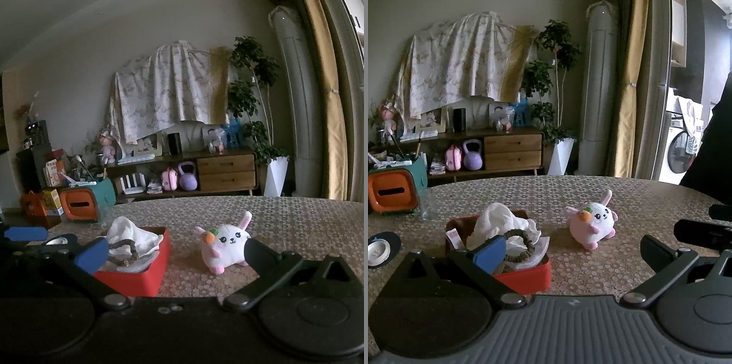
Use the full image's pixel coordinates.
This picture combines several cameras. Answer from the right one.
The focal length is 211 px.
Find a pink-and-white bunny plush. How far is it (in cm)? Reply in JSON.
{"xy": [594, 224], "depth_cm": 43.2}
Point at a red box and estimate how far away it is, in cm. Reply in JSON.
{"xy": [531, 277], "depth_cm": 31.1}
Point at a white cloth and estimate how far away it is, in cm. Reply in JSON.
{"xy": [502, 224], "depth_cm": 32.8}
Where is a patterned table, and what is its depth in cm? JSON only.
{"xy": [645, 196], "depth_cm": 73.1}
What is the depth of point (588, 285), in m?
0.361
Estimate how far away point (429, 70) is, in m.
1.324
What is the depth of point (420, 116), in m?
1.453
